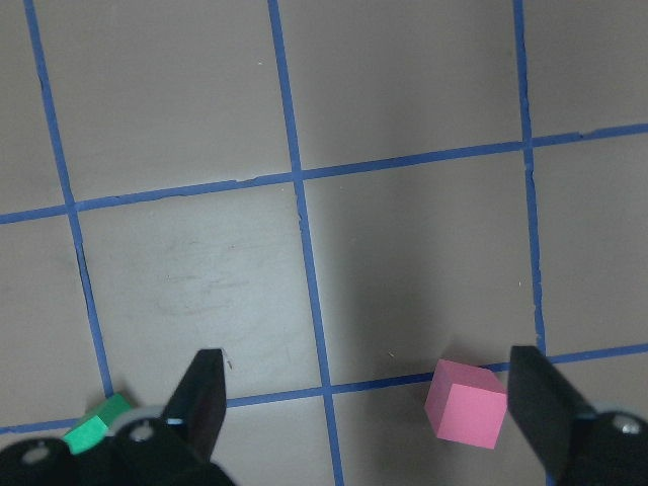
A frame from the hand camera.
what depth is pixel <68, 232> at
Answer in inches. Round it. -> Roughly 19 inches from the viewpoint.
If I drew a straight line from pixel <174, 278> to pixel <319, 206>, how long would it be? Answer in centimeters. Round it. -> It's about 17 centimeters.
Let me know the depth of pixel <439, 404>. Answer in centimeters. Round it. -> Roughly 48 centimeters from the viewpoint.
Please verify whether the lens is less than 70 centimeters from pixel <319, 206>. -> Yep
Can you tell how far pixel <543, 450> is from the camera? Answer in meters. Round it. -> 0.12 meters or so.
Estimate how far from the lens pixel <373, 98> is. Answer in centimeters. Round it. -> That's 48 centimeters.
